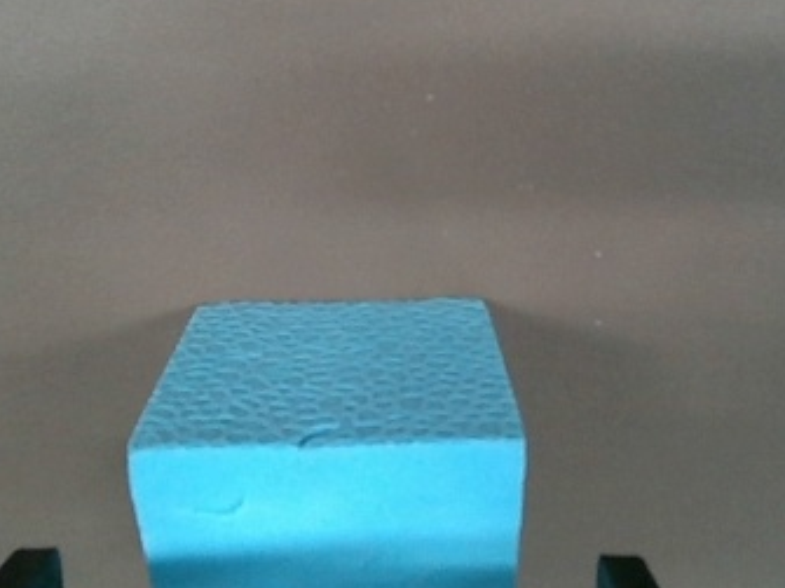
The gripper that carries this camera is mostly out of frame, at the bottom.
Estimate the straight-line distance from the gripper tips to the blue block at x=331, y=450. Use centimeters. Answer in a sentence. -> The straight-line distance between the gripper tips and the blue block at x=331, y=450 is 4.2 centimetres.
